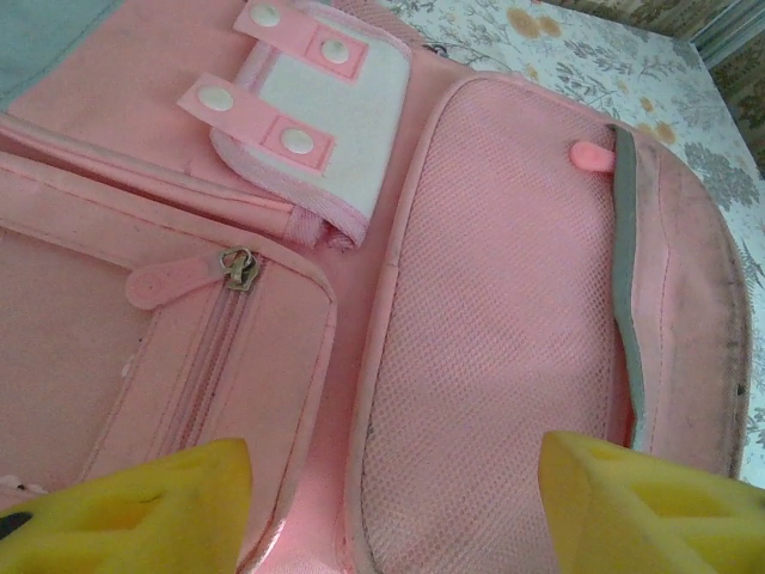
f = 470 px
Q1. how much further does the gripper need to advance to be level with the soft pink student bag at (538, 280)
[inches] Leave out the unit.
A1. 4.0

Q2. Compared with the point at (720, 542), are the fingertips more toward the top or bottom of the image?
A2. top

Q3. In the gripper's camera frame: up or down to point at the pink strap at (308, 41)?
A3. up

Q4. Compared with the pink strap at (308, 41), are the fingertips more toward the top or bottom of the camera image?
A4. bottom

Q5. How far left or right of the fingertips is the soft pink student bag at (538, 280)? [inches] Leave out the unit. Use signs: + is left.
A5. -2.3

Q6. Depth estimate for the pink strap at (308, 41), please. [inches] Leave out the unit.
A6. 7.9

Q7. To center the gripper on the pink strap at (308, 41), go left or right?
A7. left

